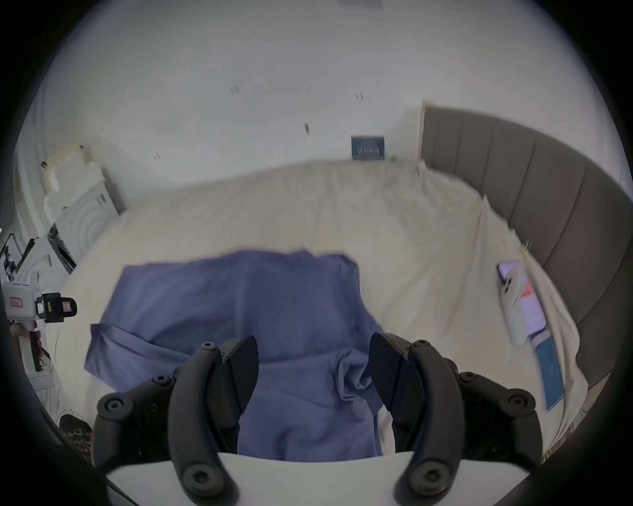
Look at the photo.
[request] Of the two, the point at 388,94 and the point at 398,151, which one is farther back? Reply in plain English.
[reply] Comparing the point at 398,151 and the point at 388,94, the more distant object is the point at 398,151.
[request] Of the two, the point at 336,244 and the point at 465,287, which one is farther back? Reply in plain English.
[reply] Comparing the point at 465,287 and the point at 336,244, the more distant object is the point at 336,244.
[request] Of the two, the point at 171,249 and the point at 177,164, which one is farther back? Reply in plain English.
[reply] Comparing the point at 177,164 and the point at 171,249, the more distant object is the point at 177,164.
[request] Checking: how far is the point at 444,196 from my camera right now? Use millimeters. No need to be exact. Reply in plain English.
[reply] The depth of the point at 444,196 is 474 mm.
